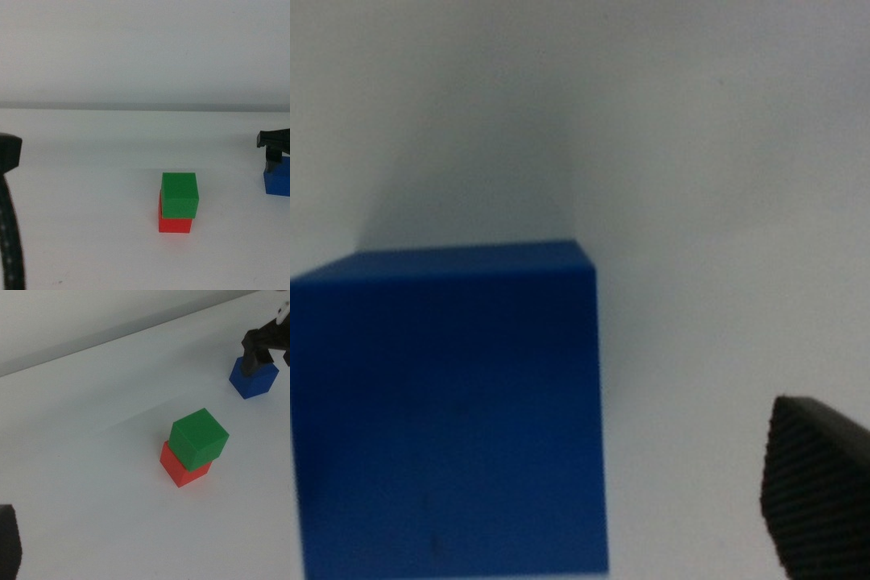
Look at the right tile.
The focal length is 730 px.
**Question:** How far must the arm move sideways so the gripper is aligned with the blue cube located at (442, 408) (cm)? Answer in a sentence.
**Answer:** The side offset from the fingertips to the blue cube located at (442, 408) works out to 1.4 centimeters left.

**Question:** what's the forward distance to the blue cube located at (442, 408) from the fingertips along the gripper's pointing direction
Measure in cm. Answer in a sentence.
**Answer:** The along-axis distance from the fingertips to the blue cube located at (442, 408) works out to 0.7 centimeters.

